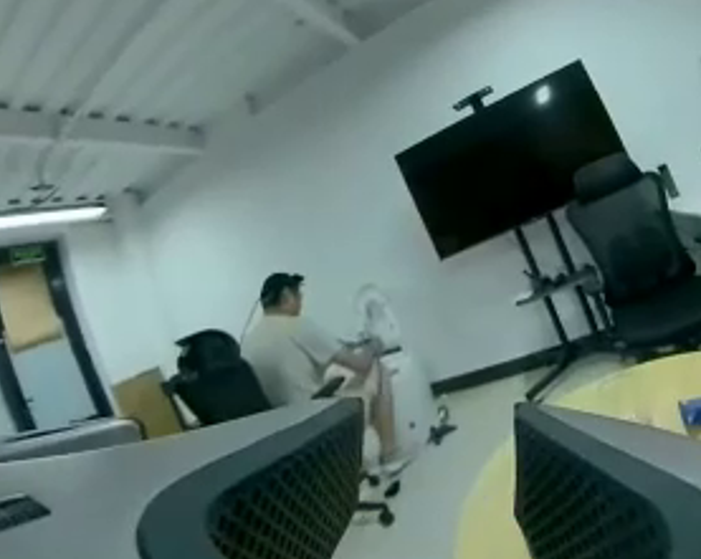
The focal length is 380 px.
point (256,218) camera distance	16.9ft
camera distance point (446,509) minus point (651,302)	1.8ft
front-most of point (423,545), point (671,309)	Point (671,309)
